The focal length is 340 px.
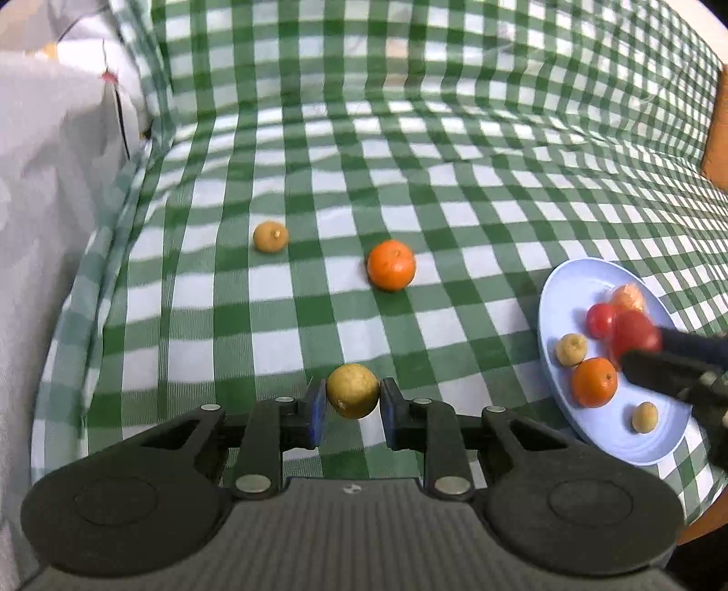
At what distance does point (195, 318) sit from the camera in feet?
0.75

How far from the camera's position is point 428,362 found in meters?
0.23

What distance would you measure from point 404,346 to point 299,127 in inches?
12.13

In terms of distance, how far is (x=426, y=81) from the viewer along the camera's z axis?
1.386ft

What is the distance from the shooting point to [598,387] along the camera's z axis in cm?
18.9

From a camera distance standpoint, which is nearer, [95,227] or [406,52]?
[95,227]

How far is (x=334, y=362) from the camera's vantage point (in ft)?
0.73

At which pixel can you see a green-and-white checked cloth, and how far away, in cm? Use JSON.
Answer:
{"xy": [318, 181], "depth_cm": 31.9}

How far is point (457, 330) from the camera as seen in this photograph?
244mm

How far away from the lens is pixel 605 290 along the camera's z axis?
266 millimetres

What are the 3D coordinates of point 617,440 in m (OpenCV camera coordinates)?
(0.205, 0.107, 0.189)

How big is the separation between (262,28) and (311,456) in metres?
0.48

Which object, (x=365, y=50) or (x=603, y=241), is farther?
(x=365, y=50)

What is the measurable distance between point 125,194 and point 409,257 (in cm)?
29.0

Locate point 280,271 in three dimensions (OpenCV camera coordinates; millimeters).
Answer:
(-58, -25, 259)

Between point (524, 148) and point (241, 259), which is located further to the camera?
point (524, 148)

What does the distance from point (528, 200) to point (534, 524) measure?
14.39 inches

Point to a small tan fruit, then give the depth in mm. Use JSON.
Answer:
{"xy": [270, 237], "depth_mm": 254}

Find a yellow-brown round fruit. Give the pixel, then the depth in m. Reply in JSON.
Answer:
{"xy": [352, 389], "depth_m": 0.143}

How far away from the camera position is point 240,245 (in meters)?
0.27

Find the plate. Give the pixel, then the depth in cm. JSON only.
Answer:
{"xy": [564, 291], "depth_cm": 25.8}
